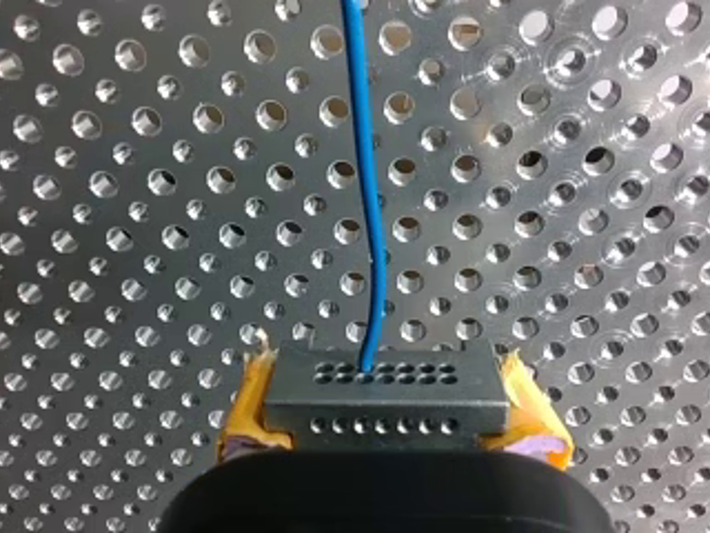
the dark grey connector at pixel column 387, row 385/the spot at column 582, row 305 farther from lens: spot at column 582, row 305
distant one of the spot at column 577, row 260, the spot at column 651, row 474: spot at column 651, row 474
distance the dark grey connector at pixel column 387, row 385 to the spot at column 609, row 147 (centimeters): 12.8
